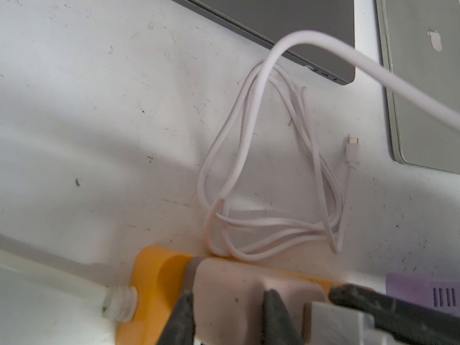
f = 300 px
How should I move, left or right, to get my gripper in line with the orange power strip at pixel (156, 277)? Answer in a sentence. With respect to the fingers, the orange power strip at pixel (156, 277) is located on the left.
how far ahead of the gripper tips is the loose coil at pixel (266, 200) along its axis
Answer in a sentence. To be level with the loose coil at pixel (266, 200), the gripper must still advance 95 mm.
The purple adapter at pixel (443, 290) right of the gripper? yes
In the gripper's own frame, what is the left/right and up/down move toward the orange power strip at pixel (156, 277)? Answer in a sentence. To line the gripper up with the orange power strip at pixel (156, 277) in its own frame, it should move 30 mm to the left and 20 mm down.
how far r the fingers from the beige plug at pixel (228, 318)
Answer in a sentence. The beige plug at pixel (228, 318) lies roughly 6 mm from the fingertips.
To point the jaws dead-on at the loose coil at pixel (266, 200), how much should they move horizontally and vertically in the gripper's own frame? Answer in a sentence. In the tool frame, pointing the fingers straight at the loose coil at pixel (266, 200) calls for a shift of 28 mm to the right and 35 mm down.
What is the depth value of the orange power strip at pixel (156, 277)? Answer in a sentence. The orange power strip at pixel (156, 277) has a depth from the camera of 128 mm.
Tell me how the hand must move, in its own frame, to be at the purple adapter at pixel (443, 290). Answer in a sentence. The hand-frame displacement from the fingertips to the purple adapter at pixel (443, 290) is 178 mm to the right, 123 mm down and 98 mm forward.
